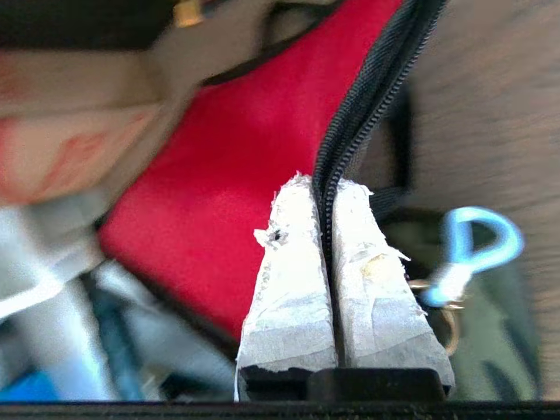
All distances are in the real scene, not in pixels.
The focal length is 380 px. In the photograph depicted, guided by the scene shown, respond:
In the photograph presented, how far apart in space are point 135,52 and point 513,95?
366mm

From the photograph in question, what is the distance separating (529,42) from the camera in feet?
0.670

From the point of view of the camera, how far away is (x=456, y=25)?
0.227m

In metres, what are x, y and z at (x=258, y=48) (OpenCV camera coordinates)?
(-0.018, -0.141, 0.331)

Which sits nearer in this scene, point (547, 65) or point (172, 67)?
point (547, 65)

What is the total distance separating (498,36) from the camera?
213 millimetres

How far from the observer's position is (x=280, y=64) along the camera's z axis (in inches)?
11.60

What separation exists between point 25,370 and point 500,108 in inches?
76.46

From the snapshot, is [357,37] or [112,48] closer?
[357,37]

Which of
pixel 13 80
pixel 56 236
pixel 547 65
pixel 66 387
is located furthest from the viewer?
pixel 66 387

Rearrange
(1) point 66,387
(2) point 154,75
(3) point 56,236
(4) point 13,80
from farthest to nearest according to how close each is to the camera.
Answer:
(1) point 66,387, (3) point 56,236, (2) point 154,75, (4) point 13,80

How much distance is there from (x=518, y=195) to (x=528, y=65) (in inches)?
2.97

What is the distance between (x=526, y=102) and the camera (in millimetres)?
212

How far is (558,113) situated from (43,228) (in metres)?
0.695

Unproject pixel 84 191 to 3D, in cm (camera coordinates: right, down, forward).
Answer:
(-31.2, -3.0, 61.1)

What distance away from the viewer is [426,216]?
25.7 centimetres

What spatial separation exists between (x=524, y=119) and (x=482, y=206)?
59 mm

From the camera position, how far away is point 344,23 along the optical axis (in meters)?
0.261

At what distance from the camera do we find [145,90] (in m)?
0.420

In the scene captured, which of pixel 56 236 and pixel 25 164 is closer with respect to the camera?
pixel 25 164

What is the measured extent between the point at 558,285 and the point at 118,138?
0.442 metres

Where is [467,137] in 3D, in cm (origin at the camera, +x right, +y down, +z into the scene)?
(12.0, -4.6, 23.9)

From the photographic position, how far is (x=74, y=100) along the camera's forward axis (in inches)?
14.33
